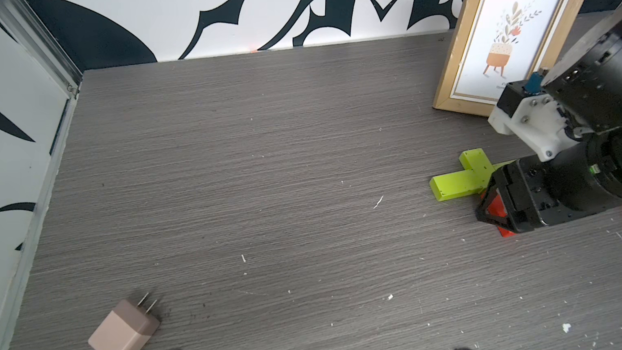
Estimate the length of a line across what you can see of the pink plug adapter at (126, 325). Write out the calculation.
True size ~ 4.7 cm
Opposite edges: (110, 312), (146, 342)
Apparent size = sqrt((146 - 110)**2 + (342 - 312)**2) = 47 px
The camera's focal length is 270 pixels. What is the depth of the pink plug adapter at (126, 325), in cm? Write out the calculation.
Distance = focal length * true size / apparent size = 270 * 4.7 / 47 = 27.0 cm
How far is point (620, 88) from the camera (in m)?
0.17
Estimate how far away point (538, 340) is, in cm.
29.1
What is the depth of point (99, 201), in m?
0.37
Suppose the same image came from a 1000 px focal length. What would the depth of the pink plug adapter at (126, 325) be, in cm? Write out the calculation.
Distance = focal length * true size / apparent size = 1000 * 4.7 / 47 = 100.0 cm
